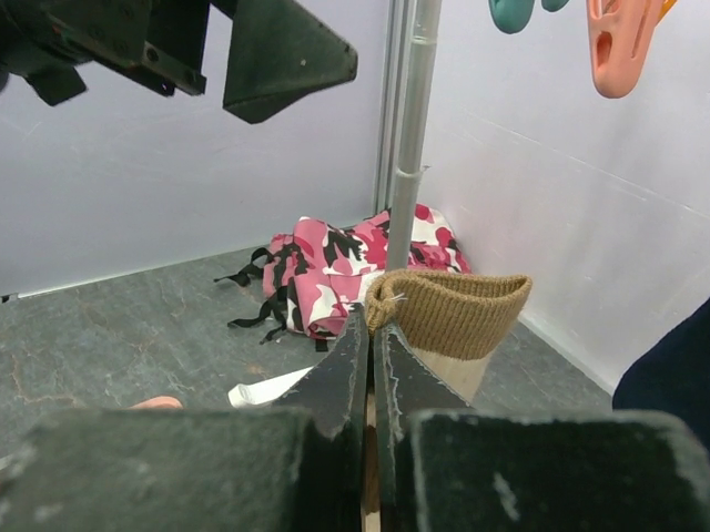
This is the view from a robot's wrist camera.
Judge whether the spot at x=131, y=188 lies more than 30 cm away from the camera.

Yes.

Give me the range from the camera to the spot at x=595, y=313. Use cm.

The camera is 60.1 cm from the spot at x=595, y=313.

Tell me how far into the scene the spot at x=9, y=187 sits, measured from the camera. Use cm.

67.6 cm, roughly.

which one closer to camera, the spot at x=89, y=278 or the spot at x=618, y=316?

Pretty sure it's the spot at x=618, y=316.

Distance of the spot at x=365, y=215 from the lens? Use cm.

Estimated at 100.1 cm.

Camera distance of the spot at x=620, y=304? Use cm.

The depth is 56.7 cm.

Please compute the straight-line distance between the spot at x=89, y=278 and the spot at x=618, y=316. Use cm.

About 78.6 cm, straight-line.

